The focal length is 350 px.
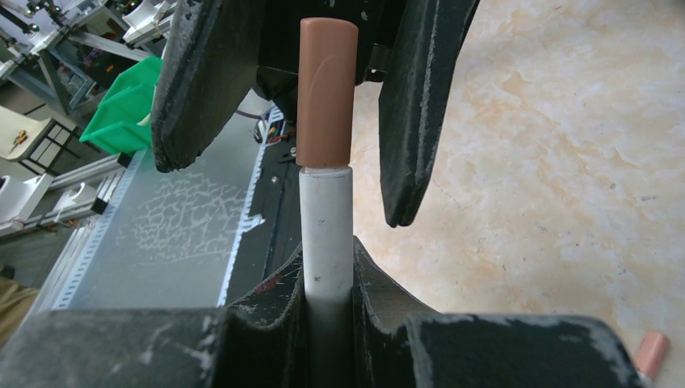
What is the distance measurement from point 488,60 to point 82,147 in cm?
373.8

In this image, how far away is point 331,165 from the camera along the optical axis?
7.8 centimetres

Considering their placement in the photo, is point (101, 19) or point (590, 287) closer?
point (590, 287)

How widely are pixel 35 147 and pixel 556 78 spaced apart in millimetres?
3608

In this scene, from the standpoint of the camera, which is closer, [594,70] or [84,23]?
[594,70]

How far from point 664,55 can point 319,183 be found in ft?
1.435

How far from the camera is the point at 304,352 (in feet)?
0.270

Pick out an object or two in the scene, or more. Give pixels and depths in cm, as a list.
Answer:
- brownish-pink cap (326, 81): 7.0 cm
- pen (326, 218): 8.4 cm
- loose cap (651, 354): 22.7 cm

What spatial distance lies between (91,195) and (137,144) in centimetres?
14.5

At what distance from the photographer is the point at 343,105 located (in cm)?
7.3

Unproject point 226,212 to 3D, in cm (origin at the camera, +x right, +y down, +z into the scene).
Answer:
(-17.0, 2.4, 51.3)

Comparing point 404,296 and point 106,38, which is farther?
point 106,38

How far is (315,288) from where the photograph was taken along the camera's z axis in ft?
0.296

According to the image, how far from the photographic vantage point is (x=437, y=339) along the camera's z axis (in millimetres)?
33

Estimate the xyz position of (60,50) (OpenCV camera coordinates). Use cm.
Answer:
(-241.5, -125.0, 295.9)

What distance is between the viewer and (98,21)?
2.733 meters

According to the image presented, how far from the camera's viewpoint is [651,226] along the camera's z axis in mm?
271

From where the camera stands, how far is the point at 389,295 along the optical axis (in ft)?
0.282
